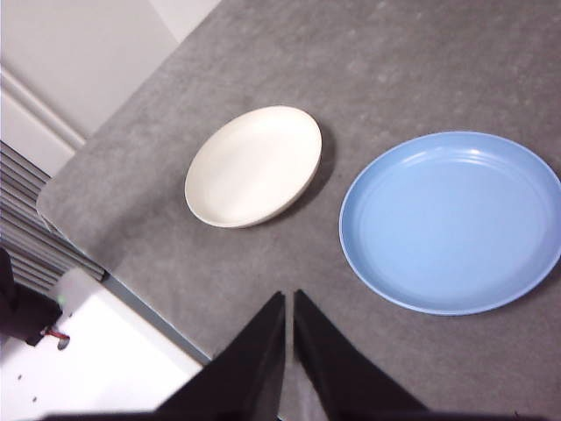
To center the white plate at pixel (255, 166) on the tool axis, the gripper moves 4 cm to the left and 7 cm down.
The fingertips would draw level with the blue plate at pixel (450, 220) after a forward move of 25 cm.
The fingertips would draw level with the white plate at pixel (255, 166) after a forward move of 42 cm.
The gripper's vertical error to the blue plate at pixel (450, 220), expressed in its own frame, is 8 cm down.
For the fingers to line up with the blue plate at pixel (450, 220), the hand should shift 16 cm to the right.
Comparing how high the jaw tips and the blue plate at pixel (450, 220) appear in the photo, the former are lower.
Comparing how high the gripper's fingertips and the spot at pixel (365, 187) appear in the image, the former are lower.
